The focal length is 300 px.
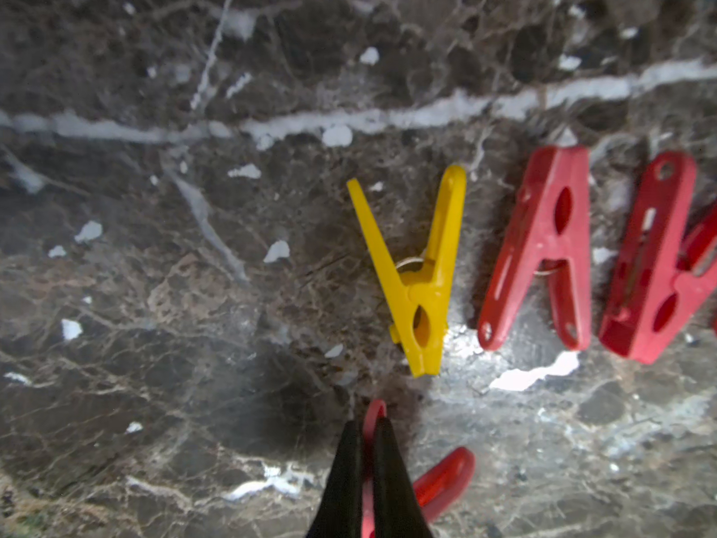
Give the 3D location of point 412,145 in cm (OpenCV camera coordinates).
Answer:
(1.5, -3.3, 8.4)

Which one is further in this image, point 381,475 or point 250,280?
point 250,280

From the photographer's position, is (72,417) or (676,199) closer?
(676,199)

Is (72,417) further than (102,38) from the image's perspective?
Yes

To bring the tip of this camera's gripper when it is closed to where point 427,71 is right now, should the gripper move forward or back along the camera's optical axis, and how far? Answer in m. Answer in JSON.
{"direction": "back", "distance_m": 0.017}

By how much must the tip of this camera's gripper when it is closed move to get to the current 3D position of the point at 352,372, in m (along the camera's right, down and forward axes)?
(-0.003, -0.016, 0.004)

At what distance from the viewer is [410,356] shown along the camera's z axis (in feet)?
0.283

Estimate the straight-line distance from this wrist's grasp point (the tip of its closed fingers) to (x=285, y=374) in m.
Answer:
0.030

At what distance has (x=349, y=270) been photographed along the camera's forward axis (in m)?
0.092

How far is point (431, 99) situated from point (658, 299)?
0.269 feet

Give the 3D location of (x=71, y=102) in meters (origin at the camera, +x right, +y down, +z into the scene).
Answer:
(-0.077, -0.042, 0.080)

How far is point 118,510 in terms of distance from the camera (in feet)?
0.369

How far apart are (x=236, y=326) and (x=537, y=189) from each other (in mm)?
95

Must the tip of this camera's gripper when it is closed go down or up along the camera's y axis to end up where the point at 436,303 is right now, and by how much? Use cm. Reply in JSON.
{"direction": "up", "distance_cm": 3.9}

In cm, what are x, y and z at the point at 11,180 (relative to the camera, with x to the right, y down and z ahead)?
(-9.7, -2.3, 8.5)

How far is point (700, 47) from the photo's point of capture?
0.080 meters

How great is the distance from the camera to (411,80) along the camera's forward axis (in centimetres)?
8.0

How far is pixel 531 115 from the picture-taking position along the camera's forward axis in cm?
8.3

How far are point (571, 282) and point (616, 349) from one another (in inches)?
1.17

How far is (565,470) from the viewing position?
0.112m

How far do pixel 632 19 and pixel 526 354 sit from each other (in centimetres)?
9.3

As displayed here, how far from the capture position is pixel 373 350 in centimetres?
9.9

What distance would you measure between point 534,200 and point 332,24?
68 millimetres

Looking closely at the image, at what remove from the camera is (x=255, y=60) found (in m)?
0.079

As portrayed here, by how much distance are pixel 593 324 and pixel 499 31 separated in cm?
8.8
